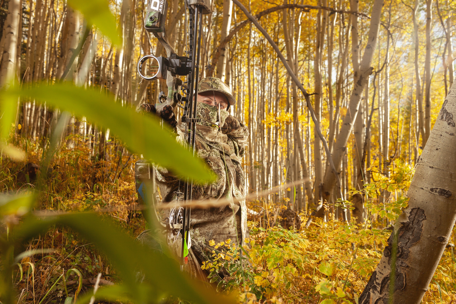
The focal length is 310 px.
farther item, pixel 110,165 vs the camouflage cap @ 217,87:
pixel 110,165
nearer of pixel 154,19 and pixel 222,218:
pixel 154,19
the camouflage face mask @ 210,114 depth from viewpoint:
201 centimetres
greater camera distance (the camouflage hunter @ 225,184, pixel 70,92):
the camouflage hunter @ 225,184
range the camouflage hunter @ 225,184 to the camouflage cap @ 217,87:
65 centimetres
